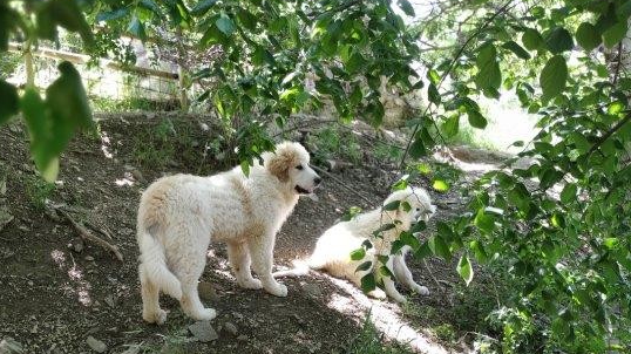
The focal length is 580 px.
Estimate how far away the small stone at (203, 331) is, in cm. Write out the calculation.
Edge pixels: (189, 332), (217, 332)
Actual span ≈ 20.4 cm
Span in pixels = 217 - 189 = 28 px
Depth = focal length × actual span / span in pixels = 580 × 20.4 / 28 = 422.6 cm
